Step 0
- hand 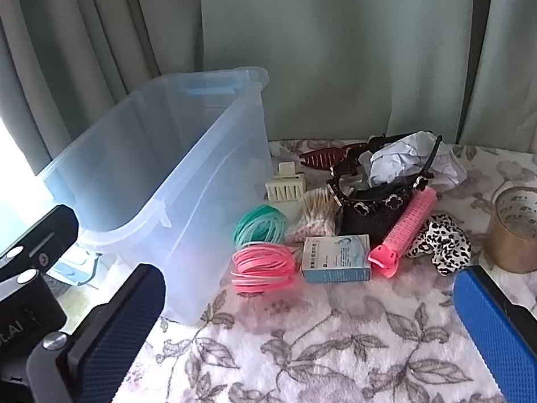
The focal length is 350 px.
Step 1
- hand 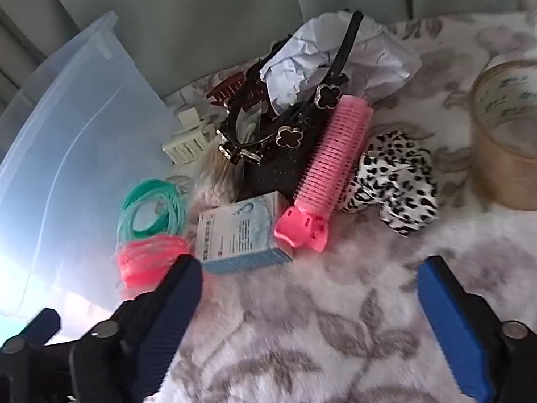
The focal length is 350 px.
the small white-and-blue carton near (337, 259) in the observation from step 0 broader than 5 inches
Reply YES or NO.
NO

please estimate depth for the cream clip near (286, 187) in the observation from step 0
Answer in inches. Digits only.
16.8

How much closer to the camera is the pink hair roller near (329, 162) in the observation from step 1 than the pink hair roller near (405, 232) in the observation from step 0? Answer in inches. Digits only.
4.5

